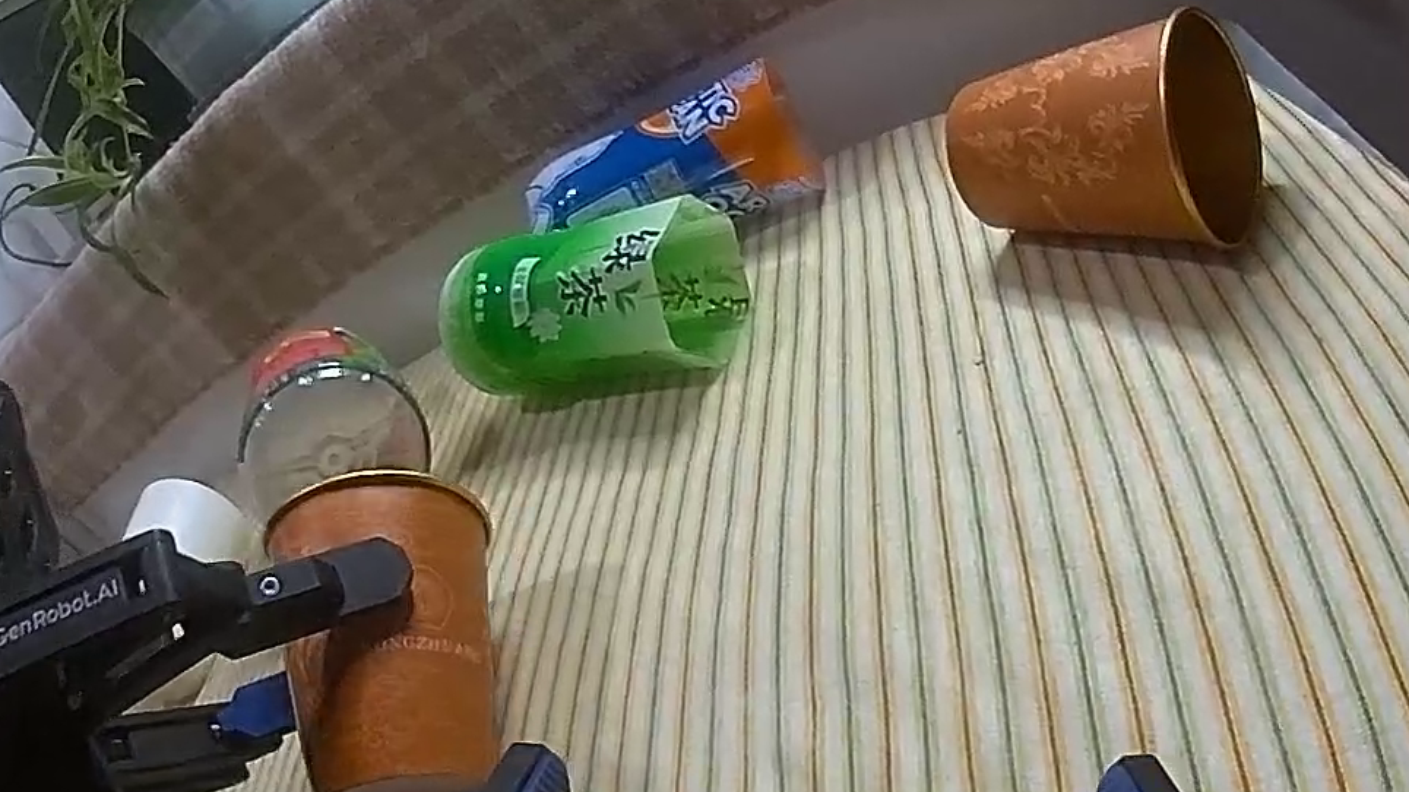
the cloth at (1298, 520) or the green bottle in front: the cloth
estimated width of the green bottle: 0.062 metres
